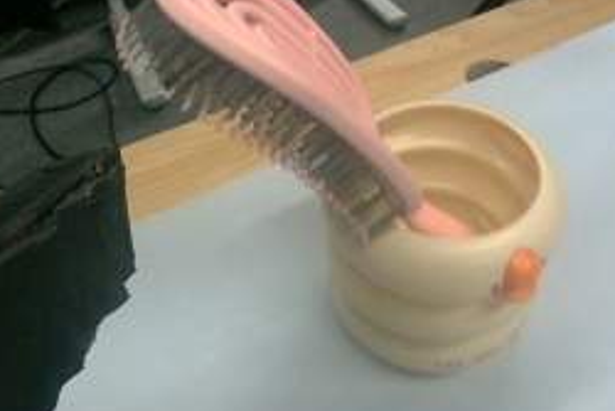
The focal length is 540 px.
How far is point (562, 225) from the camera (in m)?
0.213
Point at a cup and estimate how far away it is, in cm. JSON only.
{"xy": [434, 294], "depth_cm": 20.2}
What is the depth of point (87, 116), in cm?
138.2
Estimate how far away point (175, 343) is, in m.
0.274
